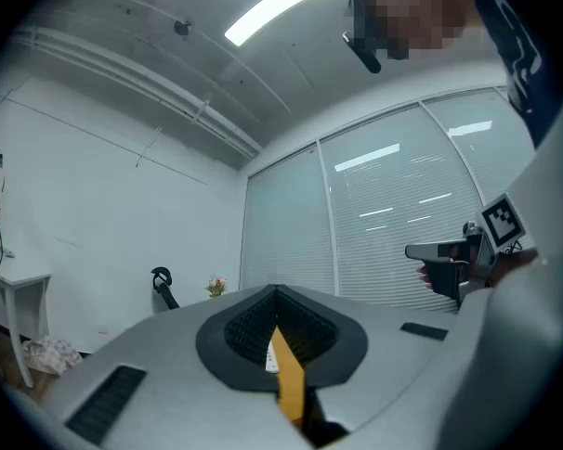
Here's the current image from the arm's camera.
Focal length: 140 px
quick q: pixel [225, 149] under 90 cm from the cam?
no

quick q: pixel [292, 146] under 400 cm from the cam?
yes

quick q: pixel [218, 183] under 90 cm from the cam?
no

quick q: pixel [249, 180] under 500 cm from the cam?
yes

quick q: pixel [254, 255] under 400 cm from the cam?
yes

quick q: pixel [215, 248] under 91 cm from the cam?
no

